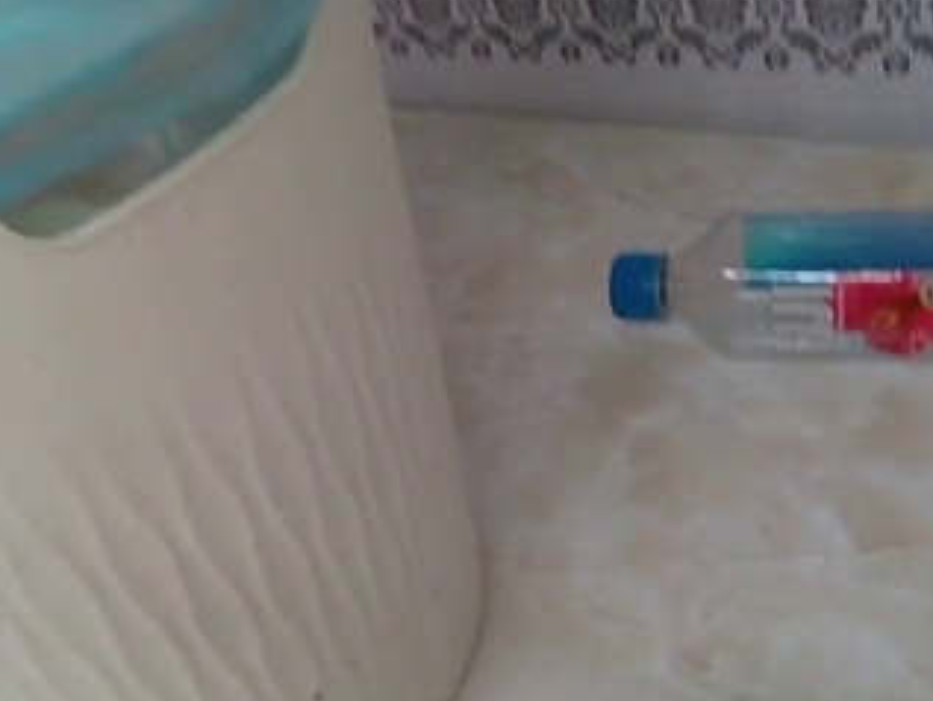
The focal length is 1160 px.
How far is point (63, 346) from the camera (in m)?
0.23
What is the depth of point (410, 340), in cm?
33.3
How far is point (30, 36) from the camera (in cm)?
19.7
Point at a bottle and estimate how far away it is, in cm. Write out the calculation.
Location: (928, 287)
Edge pixels: (819, 213), (819, 357)
Size in pixels = 357 − 213 = 144 px
Real size ≈ 6.0 cm
Distance = focal length × real size ÷ size in pixels = 1160 × 6.0 ÷ 144 = 48.3 cm
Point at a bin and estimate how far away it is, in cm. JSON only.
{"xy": [98, 502], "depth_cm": 26.3}
